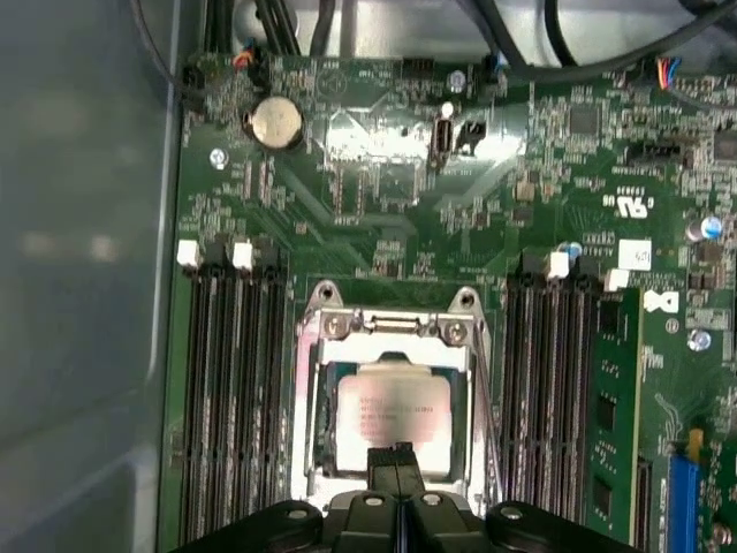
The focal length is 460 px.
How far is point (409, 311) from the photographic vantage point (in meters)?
0.177

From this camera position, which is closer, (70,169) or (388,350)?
(70,169)

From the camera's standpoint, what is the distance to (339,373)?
0.176 meters

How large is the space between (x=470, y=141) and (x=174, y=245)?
0.125 meters

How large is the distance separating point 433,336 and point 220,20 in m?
0.166

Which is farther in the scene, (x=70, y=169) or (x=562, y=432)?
(x=562, y=432)

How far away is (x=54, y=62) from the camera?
0.379 feet

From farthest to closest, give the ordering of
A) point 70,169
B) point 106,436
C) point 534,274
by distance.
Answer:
1. point 534,274
2. point 106,436
3. point 70,169

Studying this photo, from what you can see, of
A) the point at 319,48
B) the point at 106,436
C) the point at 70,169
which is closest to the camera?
the point at 70,169

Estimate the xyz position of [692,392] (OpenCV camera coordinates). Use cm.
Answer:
(12.9, 4.4, 17.9)

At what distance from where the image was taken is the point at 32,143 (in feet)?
0.361

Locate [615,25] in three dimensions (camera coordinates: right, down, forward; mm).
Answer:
(109, -111, 197)

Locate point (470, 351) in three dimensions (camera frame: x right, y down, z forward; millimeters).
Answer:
(40, 27, 175)

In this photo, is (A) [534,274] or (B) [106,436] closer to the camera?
(B) [106,436]

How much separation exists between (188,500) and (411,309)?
0.116 metres

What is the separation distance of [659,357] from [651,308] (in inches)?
0.78

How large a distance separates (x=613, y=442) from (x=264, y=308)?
13.6cm

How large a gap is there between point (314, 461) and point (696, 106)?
0.682 feet

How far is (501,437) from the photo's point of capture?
0.582ft

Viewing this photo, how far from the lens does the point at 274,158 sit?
18.4 centimetres

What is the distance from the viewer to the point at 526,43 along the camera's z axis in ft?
0.648

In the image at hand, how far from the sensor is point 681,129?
0.596 ft

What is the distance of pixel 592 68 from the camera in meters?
0.175
